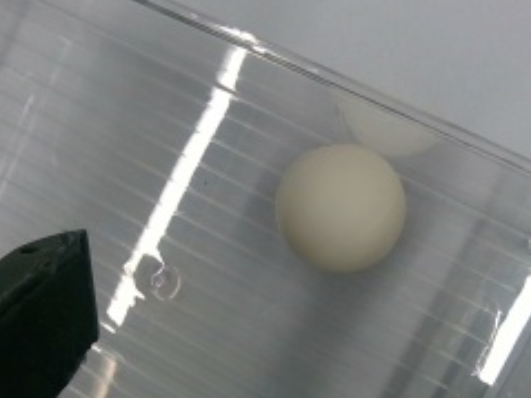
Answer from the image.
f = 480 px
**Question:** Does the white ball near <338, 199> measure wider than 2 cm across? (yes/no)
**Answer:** yes

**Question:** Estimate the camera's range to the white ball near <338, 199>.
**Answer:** 13.7 cm

